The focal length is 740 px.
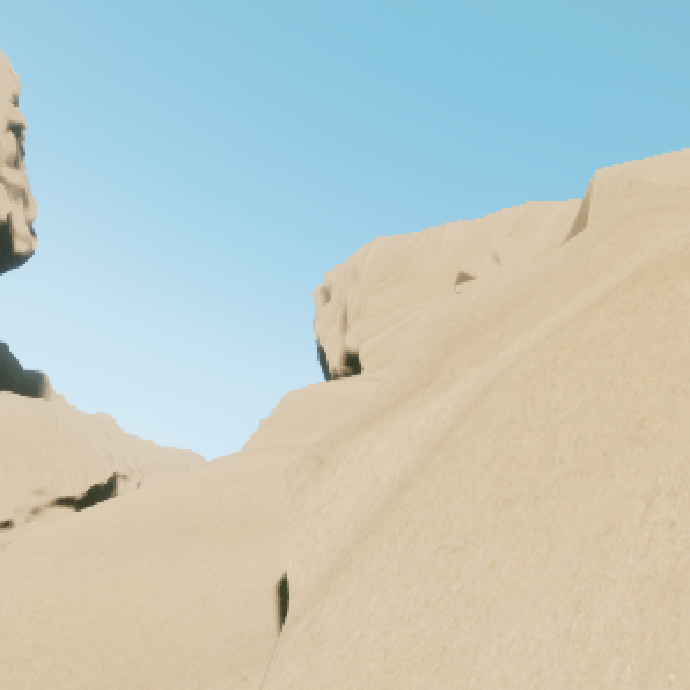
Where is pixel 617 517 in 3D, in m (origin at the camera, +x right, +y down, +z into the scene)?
(0.69, 0.44, 1.76)

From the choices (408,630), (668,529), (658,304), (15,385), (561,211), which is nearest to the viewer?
(668,529)

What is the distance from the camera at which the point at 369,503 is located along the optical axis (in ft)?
8.48

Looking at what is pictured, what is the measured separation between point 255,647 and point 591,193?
3.79 m

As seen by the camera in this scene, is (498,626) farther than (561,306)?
No

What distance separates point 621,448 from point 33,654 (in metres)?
2.52

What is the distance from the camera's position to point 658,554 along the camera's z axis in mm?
1632

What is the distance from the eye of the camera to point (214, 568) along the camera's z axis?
11.5 feet

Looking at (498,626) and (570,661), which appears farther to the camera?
(498,626)

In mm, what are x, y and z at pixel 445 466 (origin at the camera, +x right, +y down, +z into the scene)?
(335, 398, 2335)

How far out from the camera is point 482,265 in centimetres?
1811

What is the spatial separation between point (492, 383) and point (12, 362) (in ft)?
278

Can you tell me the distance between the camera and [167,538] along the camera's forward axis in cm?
384

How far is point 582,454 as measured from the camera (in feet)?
6.76

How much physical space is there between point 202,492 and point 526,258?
3244 mm

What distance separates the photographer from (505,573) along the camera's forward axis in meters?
1.86

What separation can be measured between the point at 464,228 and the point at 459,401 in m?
25.5

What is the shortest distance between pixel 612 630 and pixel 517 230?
24.9 metres

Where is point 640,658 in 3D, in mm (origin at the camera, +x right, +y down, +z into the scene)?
(641, 681, 1472)

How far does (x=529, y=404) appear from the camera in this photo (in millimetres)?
2315

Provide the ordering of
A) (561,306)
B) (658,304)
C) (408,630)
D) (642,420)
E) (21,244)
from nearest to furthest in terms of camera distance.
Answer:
(408,630) → (642,420) → (658,304) → (561,306) → (21,244)

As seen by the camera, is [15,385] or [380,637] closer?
[380,637]

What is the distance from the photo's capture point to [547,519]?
193 centimetres
